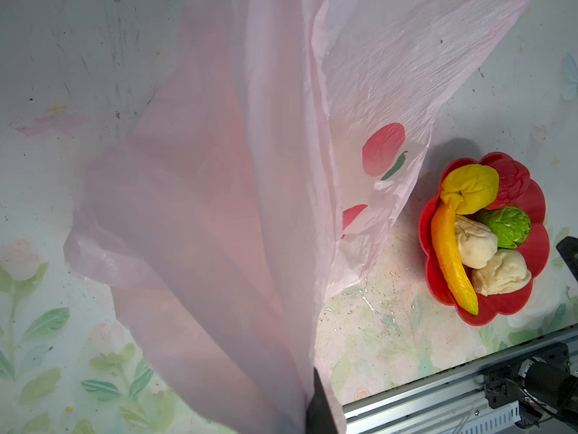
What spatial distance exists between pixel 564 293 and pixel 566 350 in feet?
0.352

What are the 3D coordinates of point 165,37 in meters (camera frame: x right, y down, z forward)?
(-0.162, -0.220, 0.352)

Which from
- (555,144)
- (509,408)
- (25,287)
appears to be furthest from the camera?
(555,144)

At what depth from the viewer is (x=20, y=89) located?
323 mm

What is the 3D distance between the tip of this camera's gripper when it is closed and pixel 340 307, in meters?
0.306

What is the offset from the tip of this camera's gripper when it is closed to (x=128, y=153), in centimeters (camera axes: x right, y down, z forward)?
(-20.9, -13.2, 24.0)

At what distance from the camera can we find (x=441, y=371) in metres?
0.410

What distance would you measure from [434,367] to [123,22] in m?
0.675

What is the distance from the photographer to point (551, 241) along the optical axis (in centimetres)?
45.3

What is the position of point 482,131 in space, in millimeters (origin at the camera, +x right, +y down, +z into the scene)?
(351, -143, 433)

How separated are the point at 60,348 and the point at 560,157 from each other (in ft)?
2.911

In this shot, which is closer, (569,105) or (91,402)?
(91,402)

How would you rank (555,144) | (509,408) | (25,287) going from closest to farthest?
(25,287)
(509,408)
(555,144)

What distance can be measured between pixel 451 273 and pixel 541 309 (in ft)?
0.948

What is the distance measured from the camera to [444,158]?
1.370ft

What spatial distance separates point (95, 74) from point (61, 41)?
47 mm

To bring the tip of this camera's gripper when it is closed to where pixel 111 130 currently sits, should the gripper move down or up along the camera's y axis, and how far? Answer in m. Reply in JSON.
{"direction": "up", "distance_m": 0.161}

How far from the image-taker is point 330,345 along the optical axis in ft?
1.205

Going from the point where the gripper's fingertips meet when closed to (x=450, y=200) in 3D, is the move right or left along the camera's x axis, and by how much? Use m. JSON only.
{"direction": "right", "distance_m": 0.235}

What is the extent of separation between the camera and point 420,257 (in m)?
0.404

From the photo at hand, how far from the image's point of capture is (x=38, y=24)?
12.99 inches

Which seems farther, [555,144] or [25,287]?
[555,144]

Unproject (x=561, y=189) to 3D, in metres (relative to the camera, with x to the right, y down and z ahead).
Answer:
(0.548, -0.052, 0.463)

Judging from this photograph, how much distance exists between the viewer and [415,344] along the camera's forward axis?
39.4cm

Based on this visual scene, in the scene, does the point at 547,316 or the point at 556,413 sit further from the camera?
the point at 547,316

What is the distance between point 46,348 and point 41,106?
27.9 centimetres

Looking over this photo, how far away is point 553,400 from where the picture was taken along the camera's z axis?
0.346 metres
